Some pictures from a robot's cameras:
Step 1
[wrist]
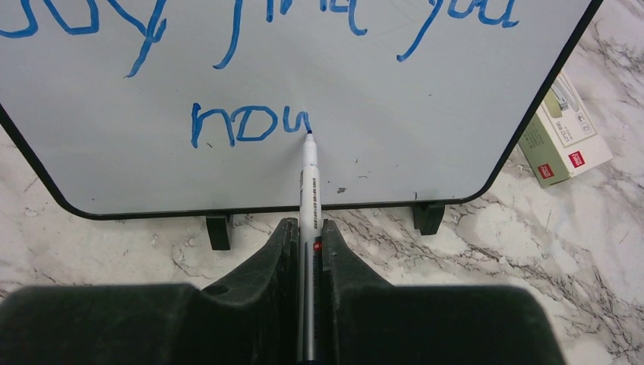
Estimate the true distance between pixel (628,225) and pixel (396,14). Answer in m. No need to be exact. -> 0.33 m.
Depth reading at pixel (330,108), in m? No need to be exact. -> 0.18 m.
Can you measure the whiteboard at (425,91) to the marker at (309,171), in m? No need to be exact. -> 0.08 m.
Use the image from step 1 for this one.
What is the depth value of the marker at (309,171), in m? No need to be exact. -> 0.17 m.
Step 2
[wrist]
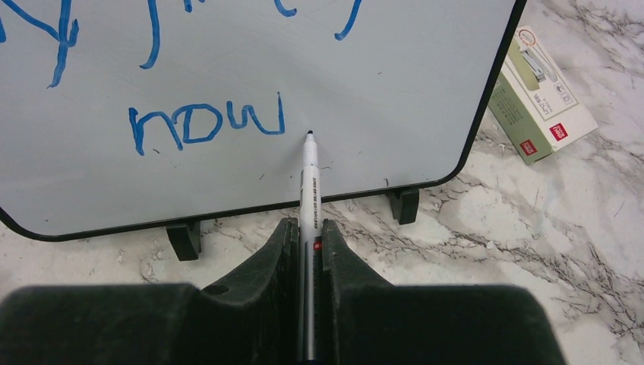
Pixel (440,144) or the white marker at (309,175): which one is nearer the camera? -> The white marker at (309,175).
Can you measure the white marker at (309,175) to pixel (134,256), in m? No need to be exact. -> 0.16 m.
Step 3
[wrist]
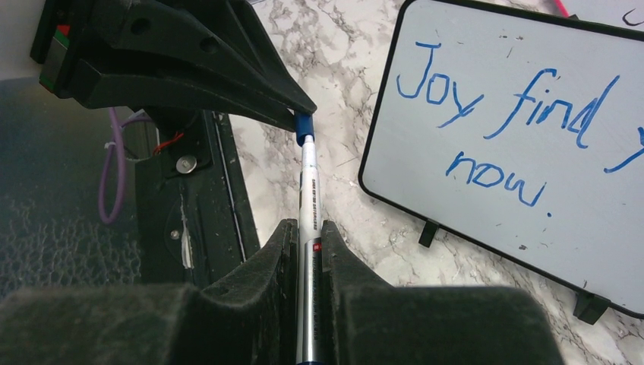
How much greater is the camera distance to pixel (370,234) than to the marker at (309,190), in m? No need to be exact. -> 0.23 m.
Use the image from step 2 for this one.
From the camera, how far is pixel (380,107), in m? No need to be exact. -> 0.19 m.
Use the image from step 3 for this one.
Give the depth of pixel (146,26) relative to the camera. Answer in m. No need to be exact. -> 0.13 m.
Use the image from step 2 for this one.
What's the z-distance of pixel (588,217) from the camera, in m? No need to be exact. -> 0.29 m.
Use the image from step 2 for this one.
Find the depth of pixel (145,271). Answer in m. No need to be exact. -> 0.23 m.
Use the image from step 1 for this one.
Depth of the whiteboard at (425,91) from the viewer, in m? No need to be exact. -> 0.18 m.
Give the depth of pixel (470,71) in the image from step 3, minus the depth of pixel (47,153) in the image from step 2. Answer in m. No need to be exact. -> 0.11 m.
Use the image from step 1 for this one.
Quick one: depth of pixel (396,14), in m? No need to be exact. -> 0.15 m.
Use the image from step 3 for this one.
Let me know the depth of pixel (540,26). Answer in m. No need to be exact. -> 0.25 m.
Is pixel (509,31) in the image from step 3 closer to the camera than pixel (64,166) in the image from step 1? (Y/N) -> N.
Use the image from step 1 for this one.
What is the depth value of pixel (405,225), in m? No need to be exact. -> 0.28 m.
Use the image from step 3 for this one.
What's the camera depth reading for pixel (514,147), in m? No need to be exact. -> 0.29 m.
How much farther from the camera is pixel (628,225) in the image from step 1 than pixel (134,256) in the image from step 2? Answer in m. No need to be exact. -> 0.08 m.
